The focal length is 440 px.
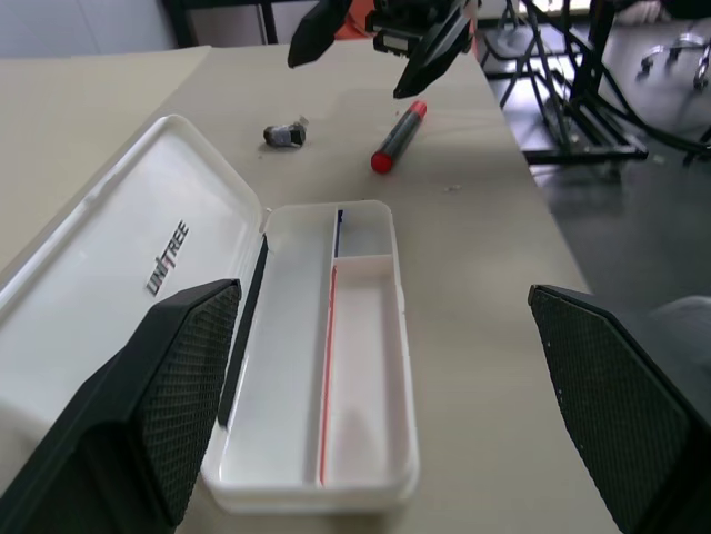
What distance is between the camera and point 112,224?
191 mm

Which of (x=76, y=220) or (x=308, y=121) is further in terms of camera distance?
(x=308, y=121)

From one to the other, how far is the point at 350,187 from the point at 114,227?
0.19m

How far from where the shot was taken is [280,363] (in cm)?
22.3

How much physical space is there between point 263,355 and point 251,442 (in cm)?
4.7

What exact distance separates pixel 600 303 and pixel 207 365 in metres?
0.07

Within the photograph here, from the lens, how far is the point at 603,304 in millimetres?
80

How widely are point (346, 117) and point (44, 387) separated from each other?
373 millimetres

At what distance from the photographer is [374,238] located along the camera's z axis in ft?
0.95

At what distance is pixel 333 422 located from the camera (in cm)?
19.7

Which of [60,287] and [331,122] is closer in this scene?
[60,287]

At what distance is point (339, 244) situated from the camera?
290mm

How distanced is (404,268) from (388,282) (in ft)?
0.05

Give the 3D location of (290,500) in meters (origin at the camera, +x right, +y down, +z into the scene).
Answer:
(-0.025, 0.089, 0.168)

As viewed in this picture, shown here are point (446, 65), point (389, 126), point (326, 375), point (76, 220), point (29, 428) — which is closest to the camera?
point (29, 428)

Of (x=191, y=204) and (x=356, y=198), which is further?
(x=356, y=198)

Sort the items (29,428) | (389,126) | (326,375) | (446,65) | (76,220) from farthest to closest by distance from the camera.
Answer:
(389,126) → (446,65) → (326,375) → (76,220) → (29,428)

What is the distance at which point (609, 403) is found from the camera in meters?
0.07

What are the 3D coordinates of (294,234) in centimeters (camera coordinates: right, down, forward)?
(-4.1, -2.4, 30.3)

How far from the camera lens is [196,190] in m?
0.25

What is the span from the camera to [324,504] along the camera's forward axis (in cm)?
16.7

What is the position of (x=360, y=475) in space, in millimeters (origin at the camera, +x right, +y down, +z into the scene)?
(2, 84, 178)
